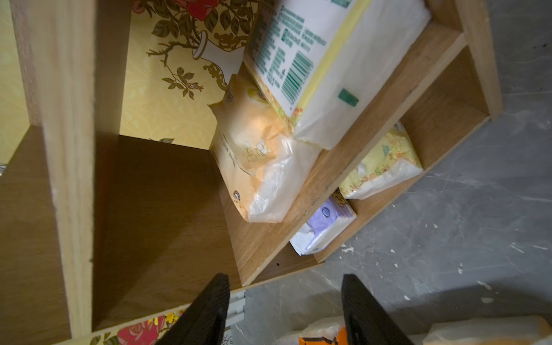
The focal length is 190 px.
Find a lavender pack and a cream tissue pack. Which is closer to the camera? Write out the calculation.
Lavender pack: at (325, 226), depth ≈ 28.1 cm
Cream tissue pack: at (254, 155), depth ≈ 16.2 cm
Depths: 16.2 < 28.1
Closer: cream tissue pack
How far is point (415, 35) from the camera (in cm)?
11.4
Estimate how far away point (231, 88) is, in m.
0.202
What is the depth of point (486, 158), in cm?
21.6
